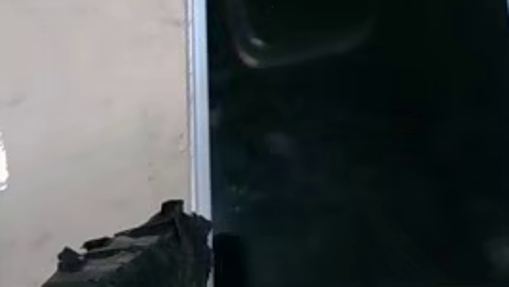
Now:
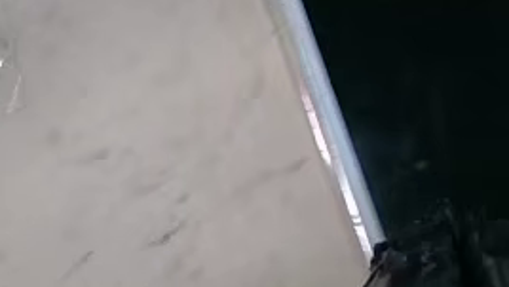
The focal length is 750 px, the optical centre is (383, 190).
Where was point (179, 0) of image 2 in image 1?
hidden
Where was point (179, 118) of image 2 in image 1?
out of view
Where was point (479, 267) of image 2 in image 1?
on the gripper
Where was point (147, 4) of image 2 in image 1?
hidden
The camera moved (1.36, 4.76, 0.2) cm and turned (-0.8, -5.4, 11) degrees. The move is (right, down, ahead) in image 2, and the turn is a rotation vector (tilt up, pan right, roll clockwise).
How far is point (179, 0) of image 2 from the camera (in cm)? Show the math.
Match in image 1: hidden, so can't triangulate
Depth by eye ≈ 12.7 cm
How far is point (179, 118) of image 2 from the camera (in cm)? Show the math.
Match in image 1: out of view, so can't triangulate
Depth by eye ≈ 12.4 cm
